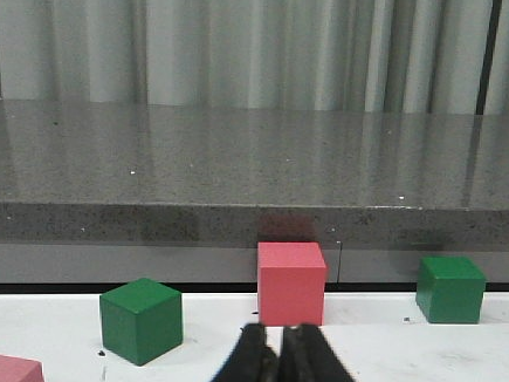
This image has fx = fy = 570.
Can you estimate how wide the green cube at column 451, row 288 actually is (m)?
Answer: approximately 0.062 metres
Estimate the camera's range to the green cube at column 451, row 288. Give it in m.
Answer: approximately 0.536 metres
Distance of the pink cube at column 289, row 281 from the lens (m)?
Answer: approximately 0.514 metres
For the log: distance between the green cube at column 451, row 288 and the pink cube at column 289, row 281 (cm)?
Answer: approximately 15.2 centimetres
